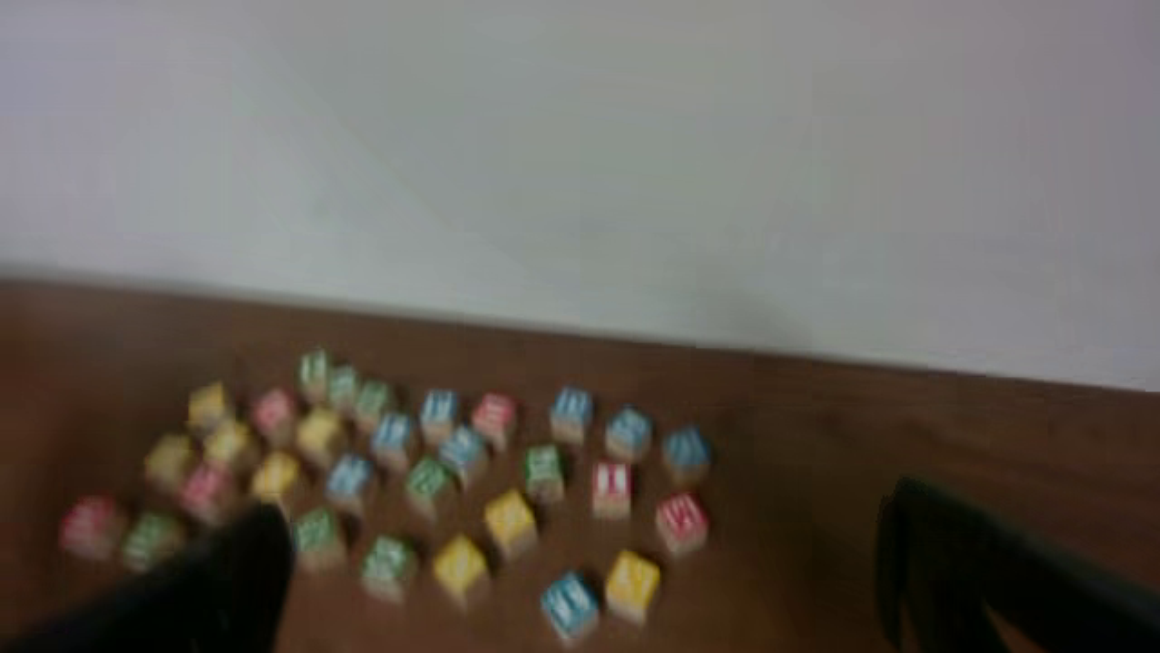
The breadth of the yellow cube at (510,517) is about 0.036 m.
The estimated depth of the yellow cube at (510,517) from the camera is 0.461 m.
